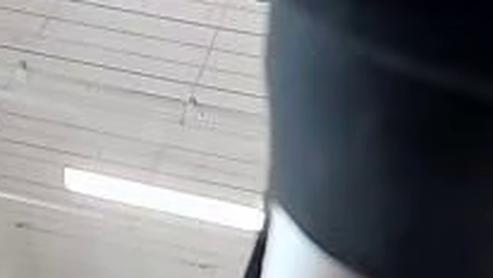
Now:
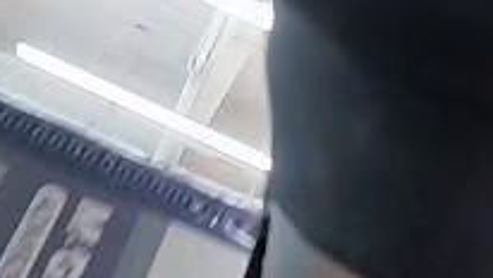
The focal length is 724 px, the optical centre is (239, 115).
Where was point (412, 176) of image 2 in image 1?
on the gripper
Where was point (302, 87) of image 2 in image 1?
on the gripper
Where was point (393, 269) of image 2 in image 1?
on the gripper
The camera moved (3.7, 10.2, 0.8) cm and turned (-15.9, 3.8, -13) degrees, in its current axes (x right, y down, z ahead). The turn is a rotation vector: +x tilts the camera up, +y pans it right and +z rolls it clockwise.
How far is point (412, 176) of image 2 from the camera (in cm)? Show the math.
In image 1: it moves with the camera, so can't triangulate
Depth by eye: about 6.2 cm
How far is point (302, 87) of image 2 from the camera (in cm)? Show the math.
In image 1: it moves with the camera, so can't triangulate
Depth by eye: about 6.4 cm
